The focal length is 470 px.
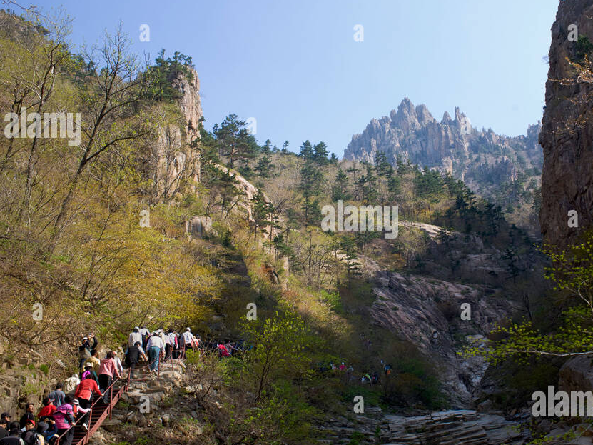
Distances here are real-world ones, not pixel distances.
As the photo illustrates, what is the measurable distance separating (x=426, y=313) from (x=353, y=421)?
3462 centimetres

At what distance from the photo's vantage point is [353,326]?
50.6m

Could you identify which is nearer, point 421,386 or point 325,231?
point 421,386

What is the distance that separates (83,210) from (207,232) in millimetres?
27654

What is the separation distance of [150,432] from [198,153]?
1834 inches

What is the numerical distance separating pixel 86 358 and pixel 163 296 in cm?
709

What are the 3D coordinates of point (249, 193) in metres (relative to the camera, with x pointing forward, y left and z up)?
(67.95, 6.28, 3.86)

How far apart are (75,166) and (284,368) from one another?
625 inches

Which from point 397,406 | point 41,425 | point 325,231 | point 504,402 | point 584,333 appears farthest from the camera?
point 325,231

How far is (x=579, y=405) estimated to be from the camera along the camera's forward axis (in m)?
18.1

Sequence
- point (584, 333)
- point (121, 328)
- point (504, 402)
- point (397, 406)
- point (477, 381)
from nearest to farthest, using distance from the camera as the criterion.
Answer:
point (584, 333) → point (121, 328) → point (504, 402) → point (397, 406) → point (477, 381)

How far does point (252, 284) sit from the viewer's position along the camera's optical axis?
145 feet

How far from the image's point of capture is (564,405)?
2010 cm

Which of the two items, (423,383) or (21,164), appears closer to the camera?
(21,164)

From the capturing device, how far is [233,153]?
7167cm

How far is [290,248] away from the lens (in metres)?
57.2

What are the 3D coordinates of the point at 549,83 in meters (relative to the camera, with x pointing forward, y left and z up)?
(43.89, -24.70, 13.50)

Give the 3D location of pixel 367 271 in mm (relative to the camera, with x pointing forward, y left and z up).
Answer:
(68742, -10625, -7260)

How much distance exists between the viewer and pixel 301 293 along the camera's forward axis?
4949 centimetres

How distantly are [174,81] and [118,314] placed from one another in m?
46.2

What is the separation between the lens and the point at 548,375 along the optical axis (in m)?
26.2

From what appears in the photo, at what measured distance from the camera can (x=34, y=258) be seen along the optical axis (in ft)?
62.4

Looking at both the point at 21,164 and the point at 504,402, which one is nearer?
the point at 21,164
